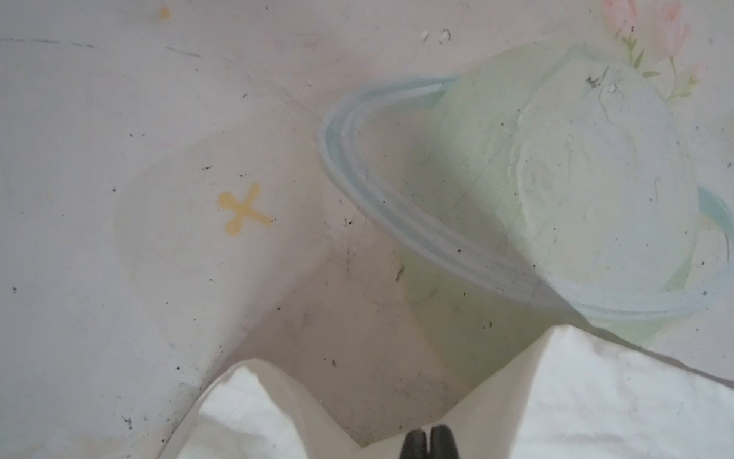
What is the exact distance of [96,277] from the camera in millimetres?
190

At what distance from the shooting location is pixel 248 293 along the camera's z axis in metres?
0.20

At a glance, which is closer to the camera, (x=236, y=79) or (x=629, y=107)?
(x=236, y=79)

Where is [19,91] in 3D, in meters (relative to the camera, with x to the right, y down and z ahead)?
(-0.132, -0.051, 0.180)

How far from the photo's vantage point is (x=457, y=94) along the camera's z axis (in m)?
0.20

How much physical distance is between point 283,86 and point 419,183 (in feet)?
0.25

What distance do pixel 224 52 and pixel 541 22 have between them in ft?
0.52

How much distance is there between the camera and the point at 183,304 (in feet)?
0.64

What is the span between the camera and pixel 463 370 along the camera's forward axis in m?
0.22

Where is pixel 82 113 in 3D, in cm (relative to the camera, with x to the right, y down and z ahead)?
(-11.3, -4.4, 18.3)

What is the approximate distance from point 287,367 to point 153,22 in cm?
15.2

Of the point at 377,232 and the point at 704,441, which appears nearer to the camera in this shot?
the point at 377,232

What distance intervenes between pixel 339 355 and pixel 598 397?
0.531ft

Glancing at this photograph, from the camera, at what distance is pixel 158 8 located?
0.18 m

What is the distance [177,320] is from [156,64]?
103 millimetres

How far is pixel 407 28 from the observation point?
19.4 cm

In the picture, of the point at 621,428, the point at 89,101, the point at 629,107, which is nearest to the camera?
the point at 89,101

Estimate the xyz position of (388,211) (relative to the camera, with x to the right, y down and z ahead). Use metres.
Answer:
(0.012, -0.009, 0.202)

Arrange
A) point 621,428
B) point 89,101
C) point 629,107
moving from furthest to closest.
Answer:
point 621,428 > point 629,107 > point 89,101

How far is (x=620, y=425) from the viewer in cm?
23.4

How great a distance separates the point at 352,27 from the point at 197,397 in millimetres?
175

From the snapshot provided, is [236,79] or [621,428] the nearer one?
[236,79]

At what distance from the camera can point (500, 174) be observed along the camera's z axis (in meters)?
0.21
